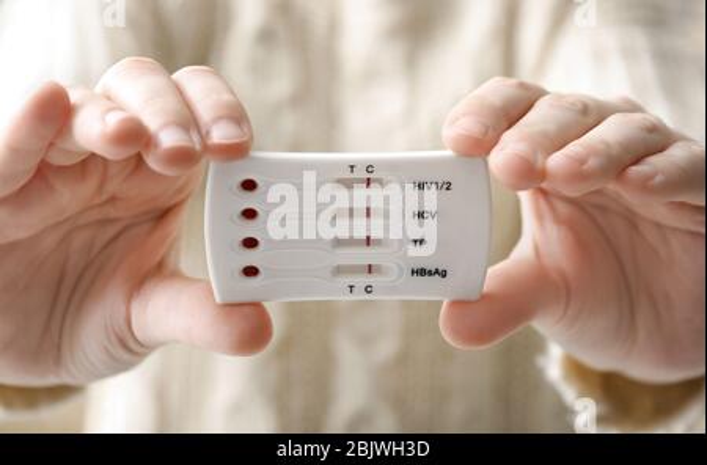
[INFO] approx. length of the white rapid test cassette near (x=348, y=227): 77 mm
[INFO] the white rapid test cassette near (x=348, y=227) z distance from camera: 374 mm
